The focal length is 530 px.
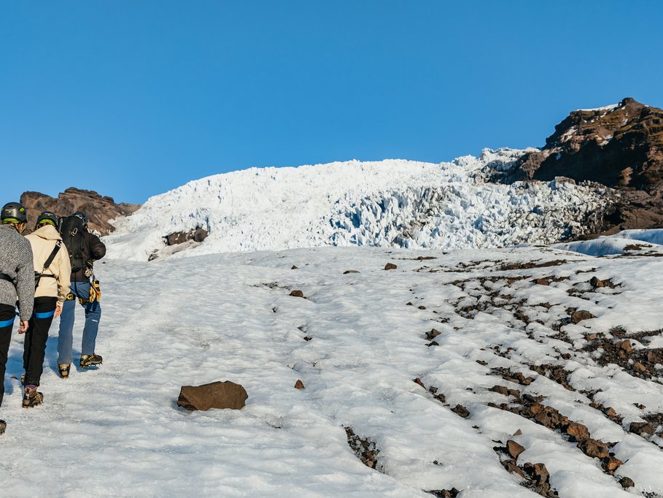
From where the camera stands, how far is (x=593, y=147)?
69935mm

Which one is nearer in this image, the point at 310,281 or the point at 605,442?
the point at 605,442

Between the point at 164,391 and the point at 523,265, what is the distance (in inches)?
577

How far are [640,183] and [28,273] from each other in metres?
62.9

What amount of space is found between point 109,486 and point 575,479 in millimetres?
5359

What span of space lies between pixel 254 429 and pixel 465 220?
47207mm

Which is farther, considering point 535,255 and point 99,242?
point 535,255

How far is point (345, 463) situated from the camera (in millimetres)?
6613

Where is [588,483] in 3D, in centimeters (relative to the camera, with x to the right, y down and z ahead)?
(308, 281, 654)

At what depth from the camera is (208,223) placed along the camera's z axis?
7418 cm

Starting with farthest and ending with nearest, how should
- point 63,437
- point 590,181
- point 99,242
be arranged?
point 590,181, point 99,242, point 63,437

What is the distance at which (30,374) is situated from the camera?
7396 mm

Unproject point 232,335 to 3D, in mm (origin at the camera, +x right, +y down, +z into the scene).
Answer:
(-2489, 2157, 13107)

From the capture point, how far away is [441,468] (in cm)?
683

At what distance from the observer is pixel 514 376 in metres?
10.1

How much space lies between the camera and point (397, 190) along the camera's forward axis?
198ft

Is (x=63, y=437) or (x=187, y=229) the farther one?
(x=187, y=229)

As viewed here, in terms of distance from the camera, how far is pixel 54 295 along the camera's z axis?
7.58 meters

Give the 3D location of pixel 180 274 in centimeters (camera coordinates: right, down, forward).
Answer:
(-615, 105, 2119)

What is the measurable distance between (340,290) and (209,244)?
163 feet

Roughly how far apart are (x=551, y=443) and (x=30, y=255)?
24.5 ft

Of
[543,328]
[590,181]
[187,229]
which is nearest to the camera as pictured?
[543,328]

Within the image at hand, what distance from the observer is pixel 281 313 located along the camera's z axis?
15.7 m
